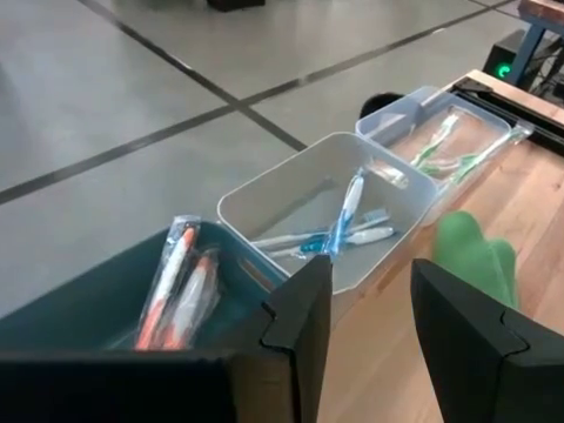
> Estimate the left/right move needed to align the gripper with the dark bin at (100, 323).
The left/right gap between the gripper fingers and the dark bin at (100, 323) measures 7.7 inches left.
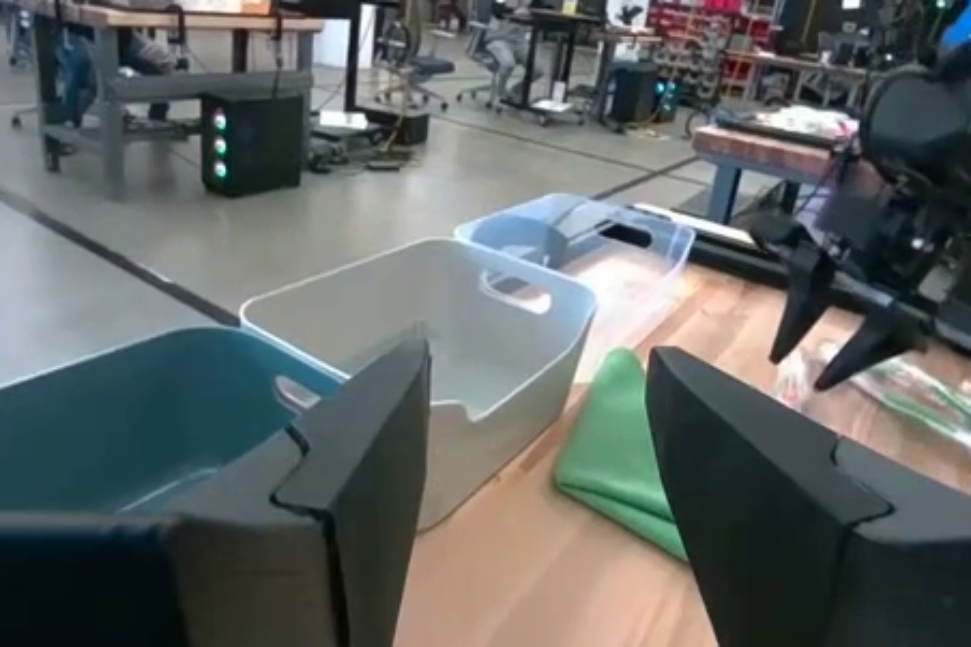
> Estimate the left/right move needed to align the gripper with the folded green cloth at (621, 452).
The left/right gap between the gripper fingers and the folded green cloth at (621, 452) measures 2.8 inches right.
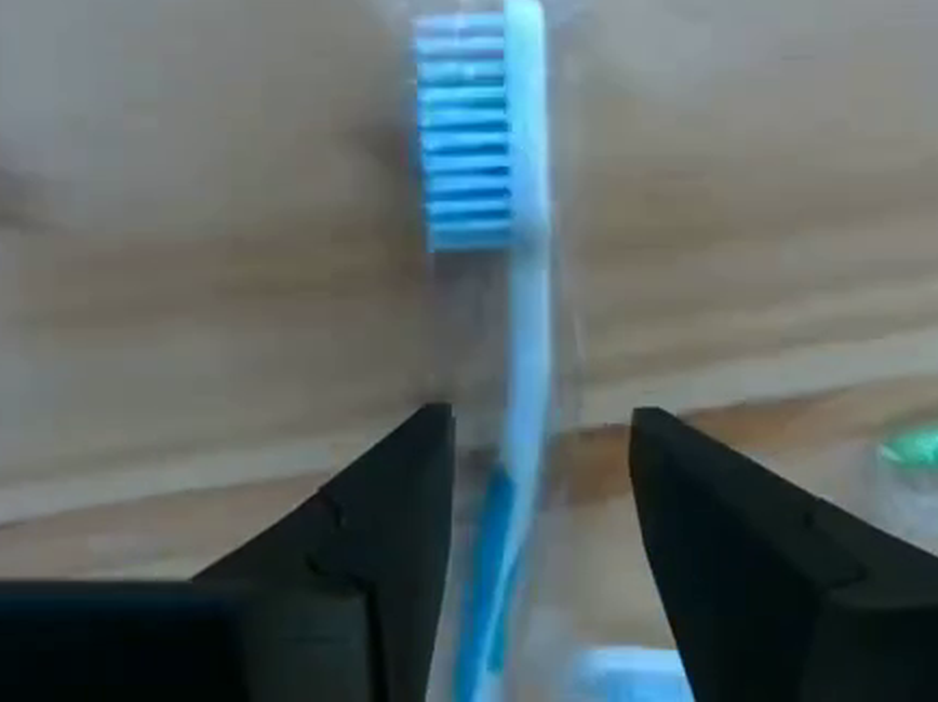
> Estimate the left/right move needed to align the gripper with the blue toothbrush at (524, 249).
The left/right gap between the gripper fingers and the blue toothbrush at (524, 249) measures 0.1 inches left.
